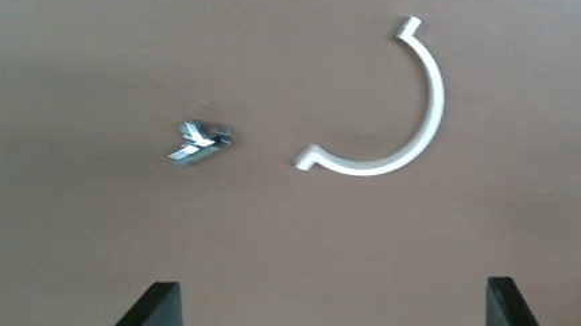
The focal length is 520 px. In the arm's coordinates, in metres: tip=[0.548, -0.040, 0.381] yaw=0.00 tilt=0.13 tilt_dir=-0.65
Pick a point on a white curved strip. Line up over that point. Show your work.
White curved strip: at (313, 155)
Going straight down, the gripper lands at: (320, 93)
Offset right in the image ≈ -0.009 m
Offset up in the image ≈ -0.062 m
Image right, in the arm's axes = (cos(yaw), sin(yaw)) = (cos(0.00), sin(0.00)) = (1.000, 0.000)
Image up, in the arm's axes = (-sin(yaw), cos(yaw)) = (0.000, 1.000)
Move = offset right × image right + offset up × image up = -0.009 × (1.000, 0.000) + (-0.062) × (0.000, 1.000) = (-0.009, -0.062) m
Goal = tip + move = (0.548, -0.040) + (-0.009, -0.062) = (0.539, -0.102) m
Length of the move = √((-0.009)² + (-0.062)²) = 0.063 m
Lined up to begin with (within 0.02 m)? 0.063 ≥ 0.02, so no
